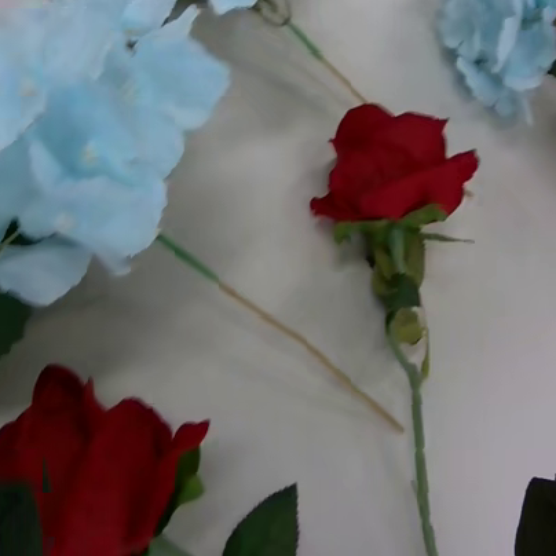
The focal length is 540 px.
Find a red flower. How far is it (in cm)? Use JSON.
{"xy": [377, 163], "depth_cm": 28.4}
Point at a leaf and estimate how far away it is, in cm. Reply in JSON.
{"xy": [263, 551], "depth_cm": 24.5}
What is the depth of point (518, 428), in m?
0.331
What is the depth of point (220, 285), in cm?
27.7
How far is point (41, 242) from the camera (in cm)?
18.4
